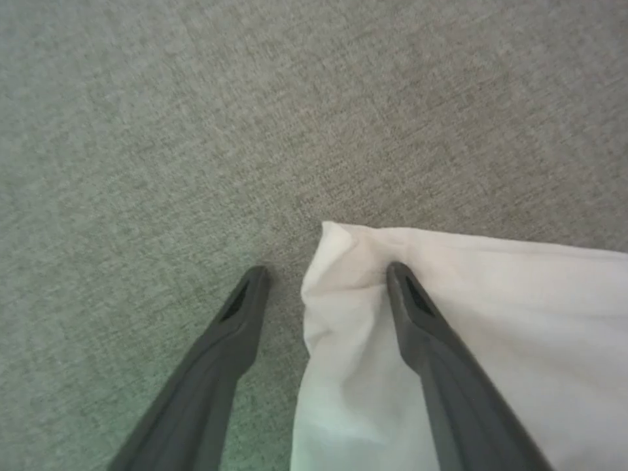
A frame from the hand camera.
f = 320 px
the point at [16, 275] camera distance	4.0 in
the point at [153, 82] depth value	4.3 in
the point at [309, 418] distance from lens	3.5 in
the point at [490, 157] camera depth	3.8 in
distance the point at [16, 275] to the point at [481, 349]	5.5 in
